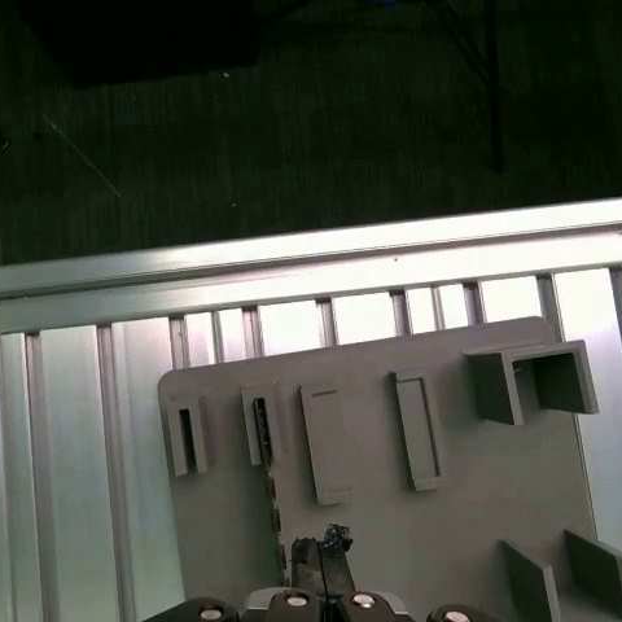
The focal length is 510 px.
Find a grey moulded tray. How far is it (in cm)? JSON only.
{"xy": [432, 443], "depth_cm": 24.9}
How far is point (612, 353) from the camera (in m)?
0.268
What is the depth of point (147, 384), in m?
0.269
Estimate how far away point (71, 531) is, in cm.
26.5
